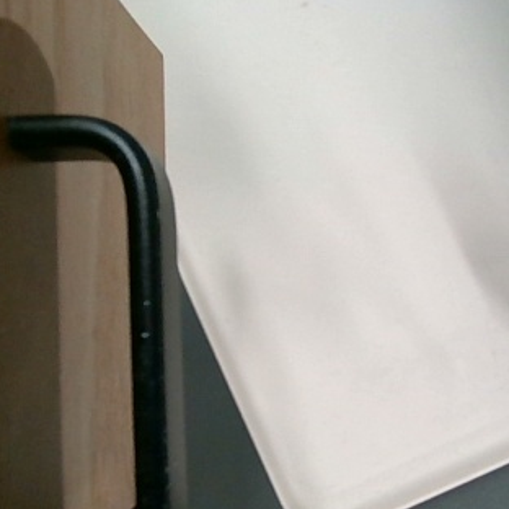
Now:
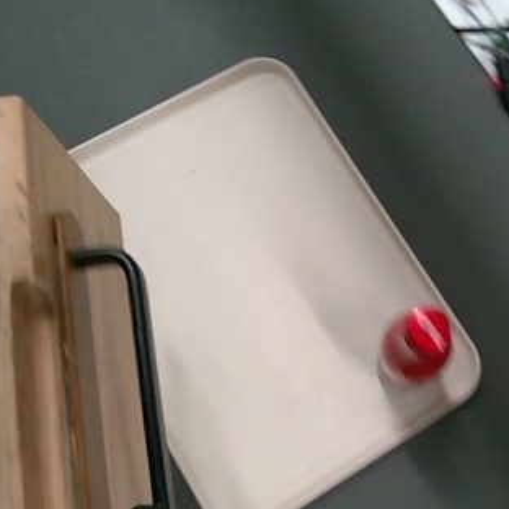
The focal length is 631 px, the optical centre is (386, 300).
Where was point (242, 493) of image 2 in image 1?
[328, 475]
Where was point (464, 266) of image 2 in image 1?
out of view
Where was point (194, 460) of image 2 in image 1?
[268, 422]
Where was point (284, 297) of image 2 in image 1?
[417, 210]
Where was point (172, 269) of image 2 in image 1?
[262, 148]
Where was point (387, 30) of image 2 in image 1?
out of view
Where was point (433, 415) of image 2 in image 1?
out of view
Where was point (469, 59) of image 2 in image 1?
out of view
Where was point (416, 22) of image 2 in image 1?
out of view
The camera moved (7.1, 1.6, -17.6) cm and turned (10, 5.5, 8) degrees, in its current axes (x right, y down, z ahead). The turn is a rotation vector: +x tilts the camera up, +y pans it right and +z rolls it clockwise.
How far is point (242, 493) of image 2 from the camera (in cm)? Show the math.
Match in image 1: (328, 475)
Lens distortion: small
With the camera's turn undone = (328, 475) rotated by (-10, -5.5, -8) degrees = (295, 615)
Shift in y = 615 - 493 = 122 px
Pixels from centre = 615 - 300 = 315 px
Depth = (focal length * move down - pixels from centre * move ahead) / shift = (631 * 1.6 - 315 * (-17.6)) / 122 = (1009.6 - (-5544)) / 122 = 6553.6 / 122 = 53.7 cm
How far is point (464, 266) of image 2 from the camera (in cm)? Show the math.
Match in image 1: out of view, so can't triangulate
Depth: about 59.1 cm
